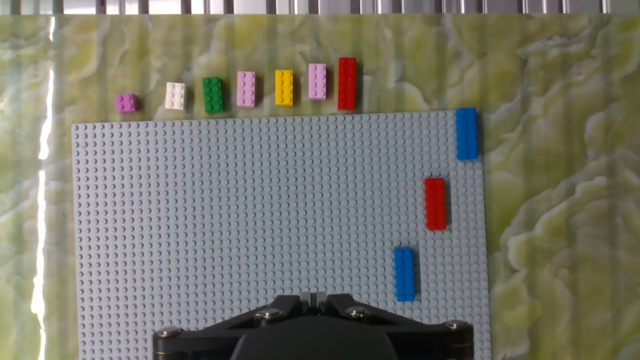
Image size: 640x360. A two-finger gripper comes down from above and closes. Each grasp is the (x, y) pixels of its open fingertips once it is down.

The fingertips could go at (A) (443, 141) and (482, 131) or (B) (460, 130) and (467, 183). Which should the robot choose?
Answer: A

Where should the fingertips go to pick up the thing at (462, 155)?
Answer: [[442, 135], [484, 134]]

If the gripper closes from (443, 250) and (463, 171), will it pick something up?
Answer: No

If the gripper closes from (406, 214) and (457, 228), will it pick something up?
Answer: Yes

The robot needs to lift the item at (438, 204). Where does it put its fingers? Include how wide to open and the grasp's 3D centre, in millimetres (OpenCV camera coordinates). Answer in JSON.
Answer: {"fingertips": [[411, 205], [453, 202]], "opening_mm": 39, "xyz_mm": [102, 26, 419]}

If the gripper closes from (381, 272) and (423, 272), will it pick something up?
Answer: Yes

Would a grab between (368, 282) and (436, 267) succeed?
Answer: Yes

